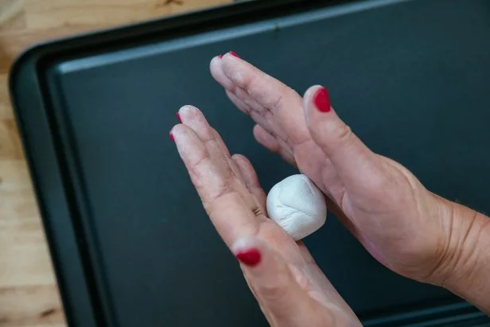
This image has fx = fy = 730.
Distance of the ball of clay seen at (297, 206) from the lens? (Unit: metres)
Around 0.394 m.
I need to know if the point at (330, 122) is closer than 0.2 m to the camera.
No.
distance from the point at (330, 122) to the ball of clay seen at (297, 206)? (Unit: metres)
Around 0.070 m.
Between the point at (422, 52) and the point at (46, 92), what's the distance? (Unit: metres)
Around 0.245 m.
